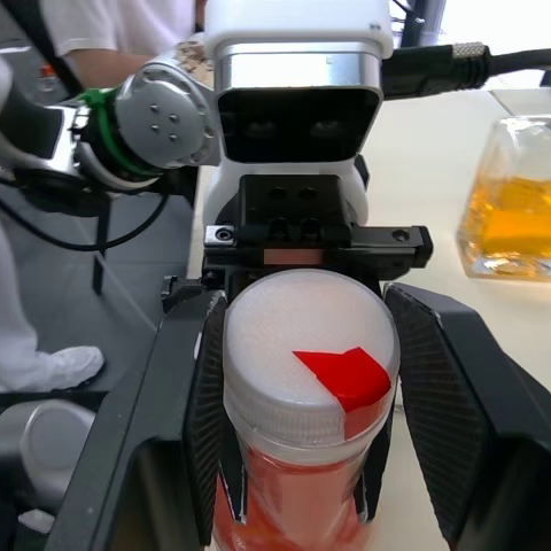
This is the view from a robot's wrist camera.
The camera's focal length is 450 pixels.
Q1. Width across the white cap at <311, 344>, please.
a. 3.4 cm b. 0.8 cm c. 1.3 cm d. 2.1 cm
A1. a

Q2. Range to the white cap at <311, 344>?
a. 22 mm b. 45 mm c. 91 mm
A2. c

